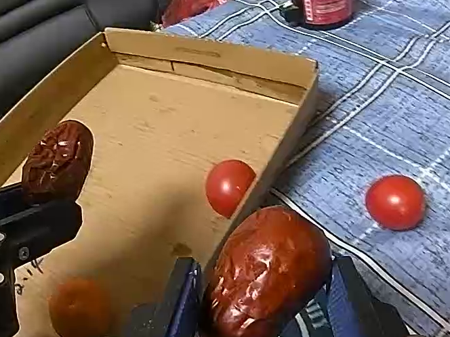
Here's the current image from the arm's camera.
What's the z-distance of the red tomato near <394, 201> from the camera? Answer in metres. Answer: Approximately 0.21 metres.
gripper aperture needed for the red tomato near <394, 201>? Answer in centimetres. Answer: 3 centimetres wide.
